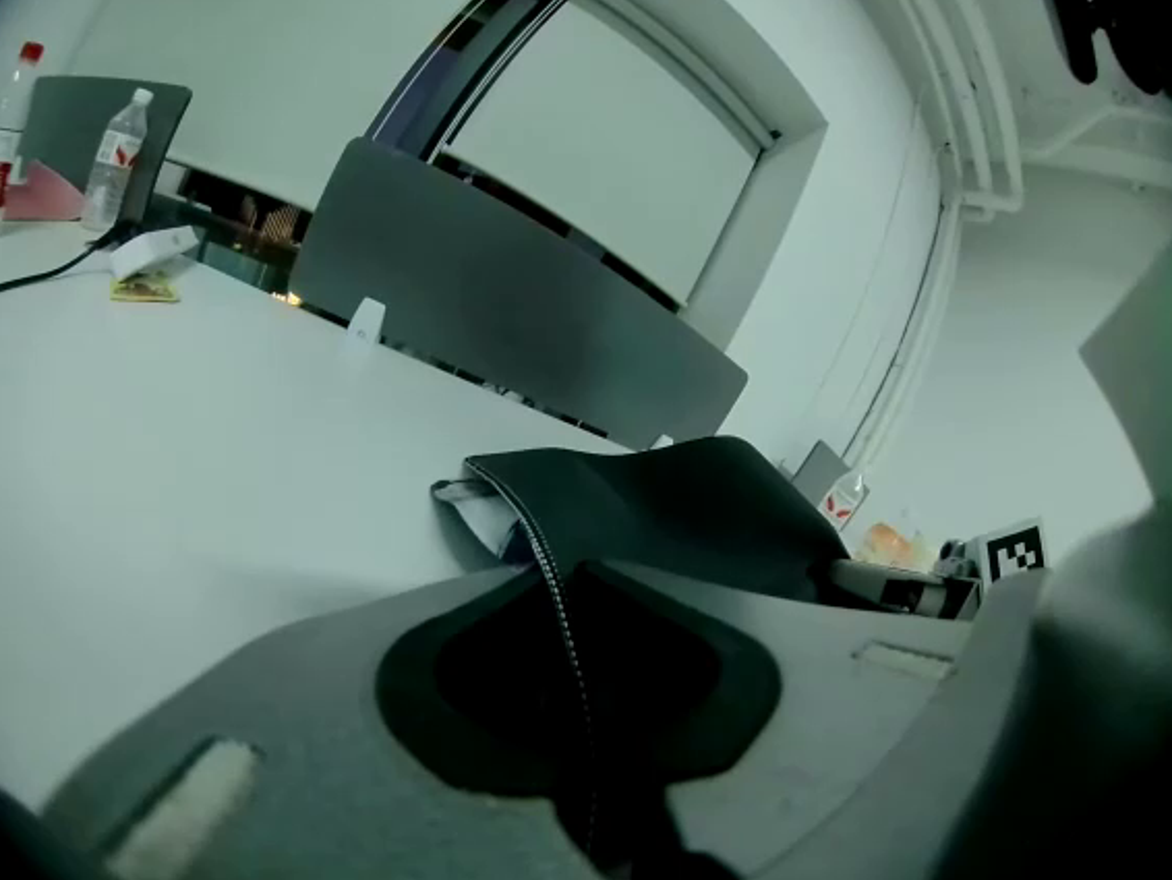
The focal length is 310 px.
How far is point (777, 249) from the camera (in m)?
0.581
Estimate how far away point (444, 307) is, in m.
0.396
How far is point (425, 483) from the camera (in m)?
0.219
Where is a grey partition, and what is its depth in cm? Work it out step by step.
Pixel: (514, 313)
Opposite edges: (488, 388), (558, 235)
Apparent size = sqrt((558 - 488)**2 + (388 - 235)**2) = 168 px
Real size ~ 23.8 cm
Distance from the camera = focal length * real size / apparent size = 310 * 23.8 / 168 = 43.9 cm
